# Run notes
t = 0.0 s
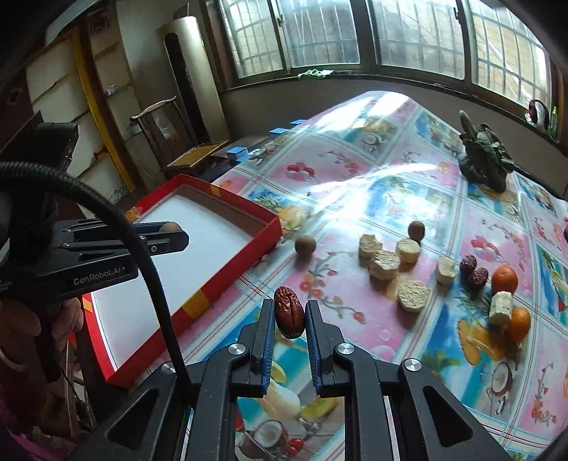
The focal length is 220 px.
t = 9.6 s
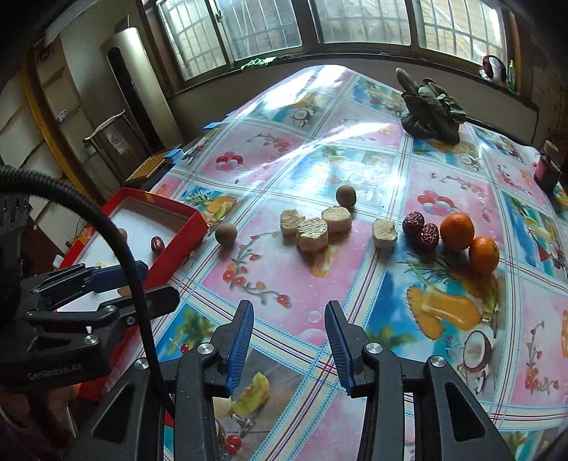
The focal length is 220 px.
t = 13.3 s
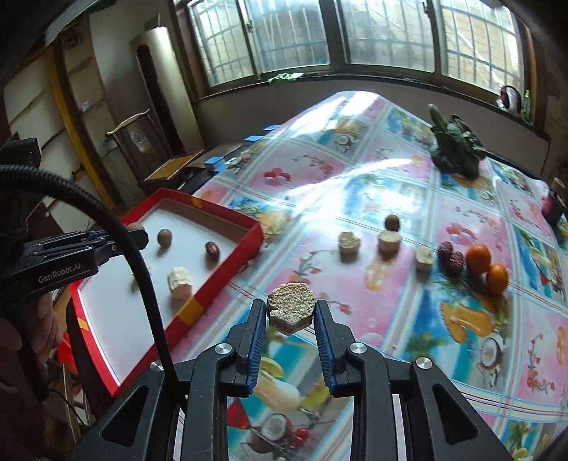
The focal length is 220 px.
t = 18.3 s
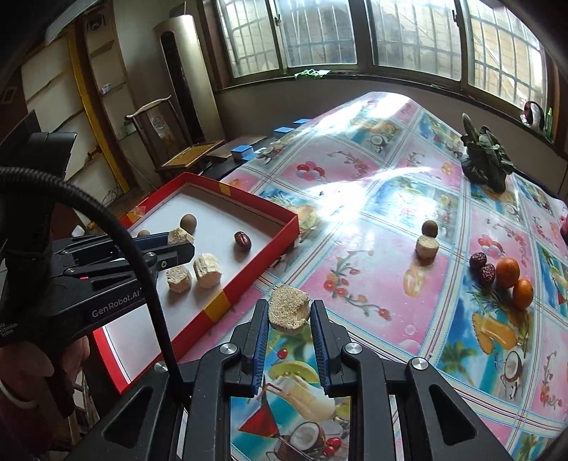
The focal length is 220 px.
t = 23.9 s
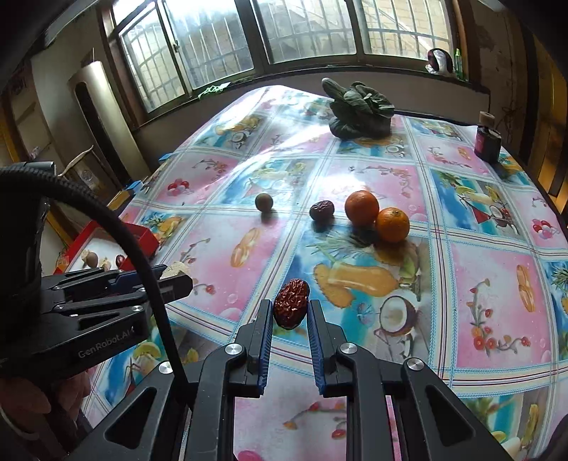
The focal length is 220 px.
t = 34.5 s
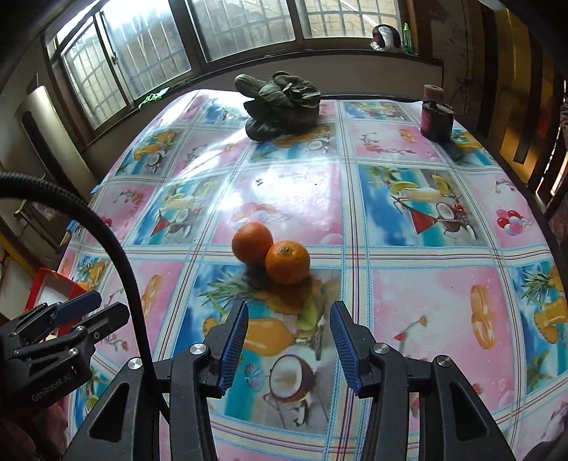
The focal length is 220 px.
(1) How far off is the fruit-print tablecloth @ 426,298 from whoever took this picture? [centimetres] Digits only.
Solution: 13.8
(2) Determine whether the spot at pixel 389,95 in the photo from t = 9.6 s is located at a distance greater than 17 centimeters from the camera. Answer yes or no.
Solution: Yes
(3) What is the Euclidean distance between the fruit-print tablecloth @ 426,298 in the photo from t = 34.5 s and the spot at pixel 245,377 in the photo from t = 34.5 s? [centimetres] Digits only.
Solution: 14.5
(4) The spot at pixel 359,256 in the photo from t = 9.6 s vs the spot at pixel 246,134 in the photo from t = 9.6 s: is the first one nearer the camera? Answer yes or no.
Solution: Yes
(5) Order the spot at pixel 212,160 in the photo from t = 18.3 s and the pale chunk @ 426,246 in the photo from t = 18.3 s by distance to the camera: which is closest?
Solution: pale chunk @ 426,246 in the photo from t = 18.3 s
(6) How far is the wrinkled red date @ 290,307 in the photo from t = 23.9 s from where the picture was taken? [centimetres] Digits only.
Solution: 11.5
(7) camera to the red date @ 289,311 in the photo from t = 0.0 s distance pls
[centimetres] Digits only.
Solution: 11.5
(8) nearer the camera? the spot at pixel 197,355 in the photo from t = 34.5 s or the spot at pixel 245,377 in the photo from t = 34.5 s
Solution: spot at pixel 197,355 in the photo from t = 34.5 s
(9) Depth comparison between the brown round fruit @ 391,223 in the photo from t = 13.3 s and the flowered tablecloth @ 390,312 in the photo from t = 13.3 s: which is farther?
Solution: brown round fruit
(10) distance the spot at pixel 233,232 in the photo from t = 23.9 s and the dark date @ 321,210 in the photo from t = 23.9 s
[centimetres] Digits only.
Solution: 10.3
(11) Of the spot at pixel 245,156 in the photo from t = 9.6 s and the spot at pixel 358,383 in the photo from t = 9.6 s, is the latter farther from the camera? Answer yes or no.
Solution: No
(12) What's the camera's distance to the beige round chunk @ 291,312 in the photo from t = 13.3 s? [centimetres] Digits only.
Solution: 11.4
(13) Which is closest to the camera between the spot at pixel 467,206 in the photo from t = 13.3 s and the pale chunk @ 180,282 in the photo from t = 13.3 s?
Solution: pale chunk @ 180,282 in the photo from t = 13.3 s
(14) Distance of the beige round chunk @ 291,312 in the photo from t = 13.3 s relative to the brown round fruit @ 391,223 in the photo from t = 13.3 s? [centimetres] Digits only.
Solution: 18.1
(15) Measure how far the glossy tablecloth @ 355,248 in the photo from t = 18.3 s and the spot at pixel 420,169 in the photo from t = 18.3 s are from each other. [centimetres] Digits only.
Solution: 24.2
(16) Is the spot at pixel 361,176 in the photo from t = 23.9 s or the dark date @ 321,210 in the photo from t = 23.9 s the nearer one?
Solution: dark date @ 321,210 in the photo from t = 23.9 s
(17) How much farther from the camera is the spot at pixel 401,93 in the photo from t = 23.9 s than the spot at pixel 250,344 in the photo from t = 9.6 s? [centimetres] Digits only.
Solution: 67.5
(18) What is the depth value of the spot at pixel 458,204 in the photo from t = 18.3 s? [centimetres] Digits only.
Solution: 25.4
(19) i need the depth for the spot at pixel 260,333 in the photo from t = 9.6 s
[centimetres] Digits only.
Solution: 15.8
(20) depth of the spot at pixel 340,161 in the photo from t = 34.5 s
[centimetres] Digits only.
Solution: 25.4
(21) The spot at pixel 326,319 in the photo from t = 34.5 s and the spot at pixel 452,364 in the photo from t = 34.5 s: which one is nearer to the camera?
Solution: spot at pixel 452,364 in the photo from t = 34.5 s
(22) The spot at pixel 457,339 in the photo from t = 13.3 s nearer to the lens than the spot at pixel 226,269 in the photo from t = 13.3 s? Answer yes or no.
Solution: Yes
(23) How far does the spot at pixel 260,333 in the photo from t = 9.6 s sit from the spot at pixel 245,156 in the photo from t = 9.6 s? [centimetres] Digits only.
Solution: 27.2
